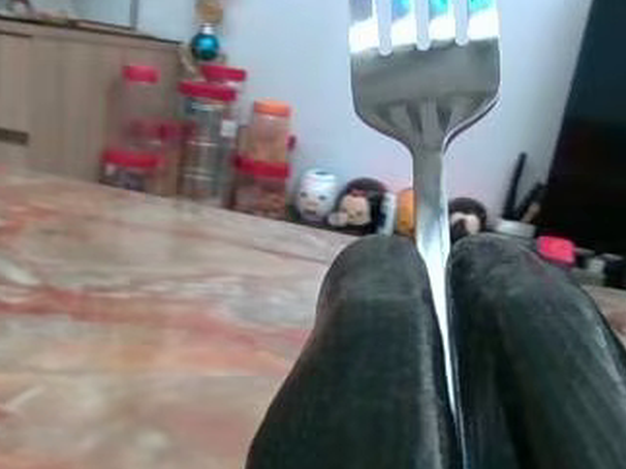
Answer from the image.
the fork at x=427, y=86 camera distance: 11.1 cm
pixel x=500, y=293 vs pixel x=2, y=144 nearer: Pixel x=500, y=293
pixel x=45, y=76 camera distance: 125.9 cm
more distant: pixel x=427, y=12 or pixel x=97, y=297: Pixel x=97, y=297
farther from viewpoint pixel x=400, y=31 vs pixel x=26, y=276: Pixel x=26, y=276
